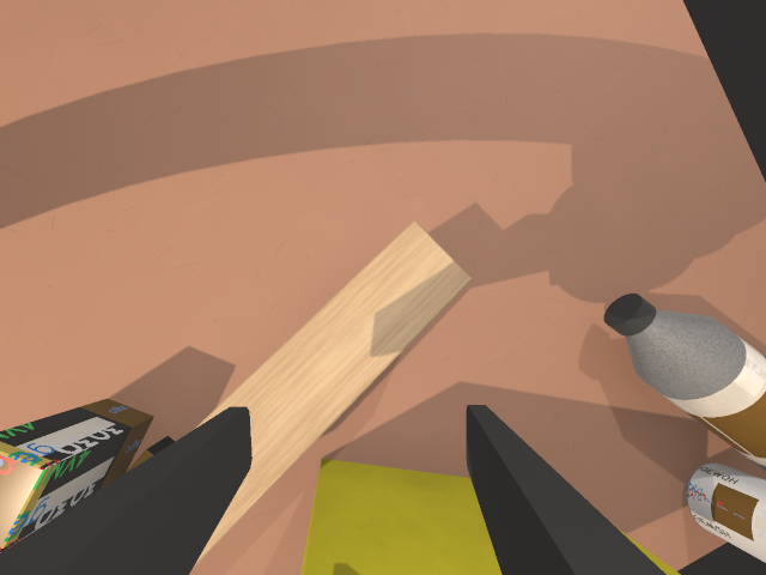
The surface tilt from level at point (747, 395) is 23°.
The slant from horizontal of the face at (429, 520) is 90°.
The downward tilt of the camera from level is 80°.
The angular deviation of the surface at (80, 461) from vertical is 0°.
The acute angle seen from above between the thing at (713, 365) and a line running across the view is 36°.
